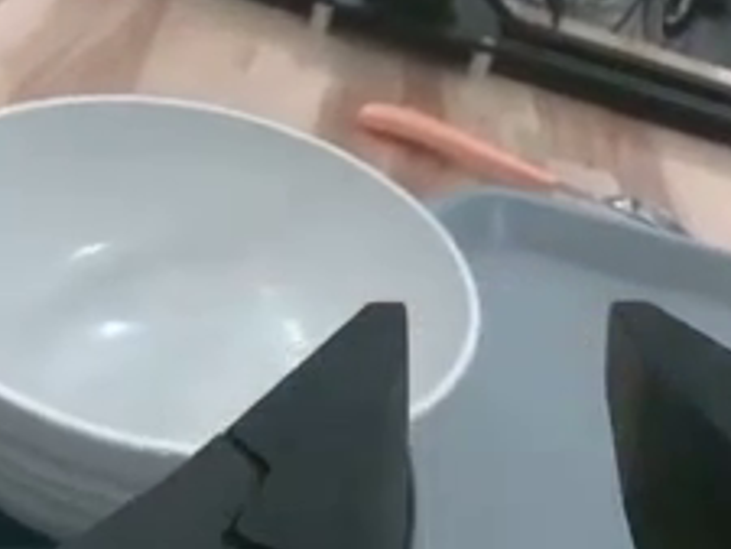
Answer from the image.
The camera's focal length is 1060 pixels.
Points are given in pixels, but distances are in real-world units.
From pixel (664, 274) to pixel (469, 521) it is 21 centimetres.
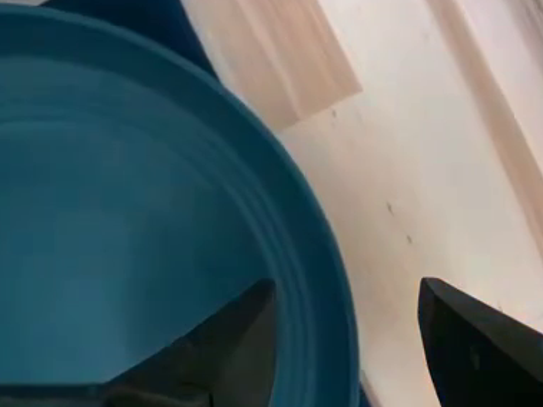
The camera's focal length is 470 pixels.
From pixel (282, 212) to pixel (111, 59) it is 7 centimetres.
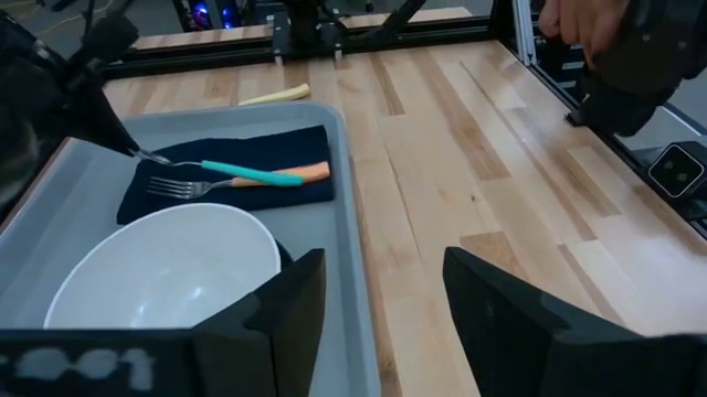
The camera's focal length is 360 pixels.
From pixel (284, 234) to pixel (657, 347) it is 34 centimetres.
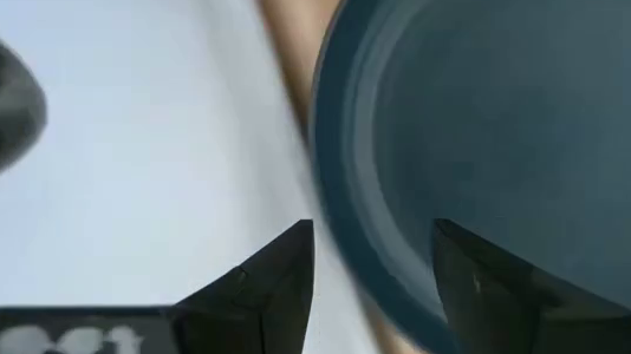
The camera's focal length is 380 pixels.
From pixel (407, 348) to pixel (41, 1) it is 24 centimetres.
